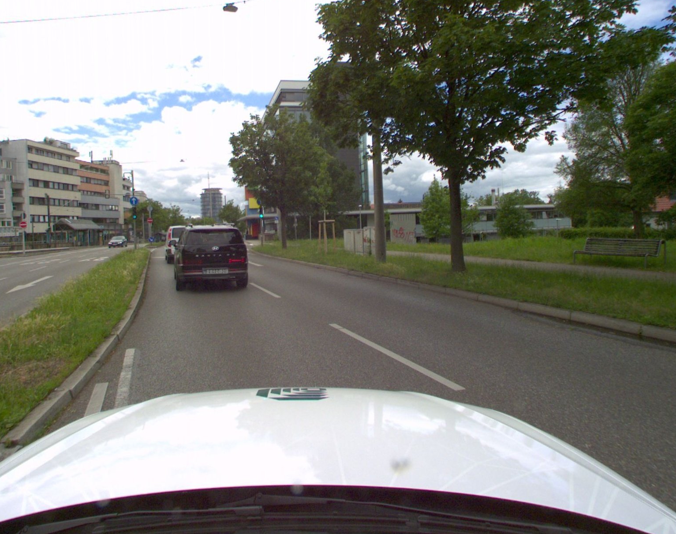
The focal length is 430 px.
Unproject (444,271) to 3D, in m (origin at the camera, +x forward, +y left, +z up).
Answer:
(12.52, -2.88, -0.10)

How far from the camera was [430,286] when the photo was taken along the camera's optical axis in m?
10.6

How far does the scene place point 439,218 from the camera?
50.1 meters

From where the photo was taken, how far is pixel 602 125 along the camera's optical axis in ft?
130

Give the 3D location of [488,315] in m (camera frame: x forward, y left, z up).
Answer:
(7.58, -2.44, -0.76)

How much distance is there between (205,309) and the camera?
8.12 metres

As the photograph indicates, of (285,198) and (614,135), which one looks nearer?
(285,198)

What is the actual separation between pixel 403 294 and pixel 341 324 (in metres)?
3.26

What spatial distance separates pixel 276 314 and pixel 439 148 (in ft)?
19.1

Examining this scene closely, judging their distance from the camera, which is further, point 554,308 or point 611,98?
point 611,98

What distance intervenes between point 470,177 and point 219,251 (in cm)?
676

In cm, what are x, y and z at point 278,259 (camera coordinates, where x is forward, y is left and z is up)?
(2219, 321, 43)

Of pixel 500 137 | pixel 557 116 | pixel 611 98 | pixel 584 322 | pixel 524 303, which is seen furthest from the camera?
pixel 500 137

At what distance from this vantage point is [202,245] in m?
9.87

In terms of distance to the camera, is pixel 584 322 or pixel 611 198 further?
pixel 611 198

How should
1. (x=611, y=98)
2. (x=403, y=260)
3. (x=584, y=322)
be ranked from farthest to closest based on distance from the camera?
(x=403, y=260) → (x=611, y=98) → (x=584, y=322)

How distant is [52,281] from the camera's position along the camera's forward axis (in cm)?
1309

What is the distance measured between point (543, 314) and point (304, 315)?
3916 mm

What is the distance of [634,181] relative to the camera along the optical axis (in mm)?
35917

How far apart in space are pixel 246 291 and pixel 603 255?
1114 cm

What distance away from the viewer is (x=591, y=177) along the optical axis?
4147 cm

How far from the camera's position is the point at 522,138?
13.6 meters

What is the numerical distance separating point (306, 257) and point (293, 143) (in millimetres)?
10063
